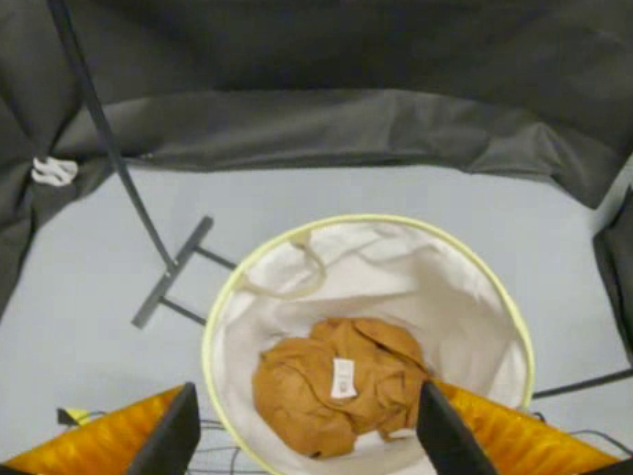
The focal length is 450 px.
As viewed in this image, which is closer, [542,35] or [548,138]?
[542,35]

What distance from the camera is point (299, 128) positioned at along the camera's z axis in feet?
3.54

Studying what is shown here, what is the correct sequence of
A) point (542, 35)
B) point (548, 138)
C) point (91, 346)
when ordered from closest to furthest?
point (542, 35) < point (548, 138) < point (91, 346)

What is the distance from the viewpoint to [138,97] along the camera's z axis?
39.06 inches

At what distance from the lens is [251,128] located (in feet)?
3.63

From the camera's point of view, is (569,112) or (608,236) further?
(608,236)

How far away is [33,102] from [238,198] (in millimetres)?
666

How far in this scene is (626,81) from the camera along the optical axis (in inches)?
24.84

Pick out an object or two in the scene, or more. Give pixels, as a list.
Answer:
- black stand pole [79,62]
- crumpled brown garment [340,387]
- round white laundry hamper [463,302]
- base bar [175,271]

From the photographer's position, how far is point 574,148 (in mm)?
830

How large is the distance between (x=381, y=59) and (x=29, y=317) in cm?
128.6

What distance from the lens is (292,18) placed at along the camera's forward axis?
77.7 centimetres

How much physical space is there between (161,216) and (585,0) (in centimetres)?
124.3

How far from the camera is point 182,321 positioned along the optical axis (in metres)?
1.13

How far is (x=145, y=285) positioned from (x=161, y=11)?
0.81 metres

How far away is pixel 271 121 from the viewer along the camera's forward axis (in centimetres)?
107.6

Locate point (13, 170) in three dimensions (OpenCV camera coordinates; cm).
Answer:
(-90.2, -20.9, 106.8)

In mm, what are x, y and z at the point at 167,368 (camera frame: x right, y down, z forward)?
(-391, 397, 1070)
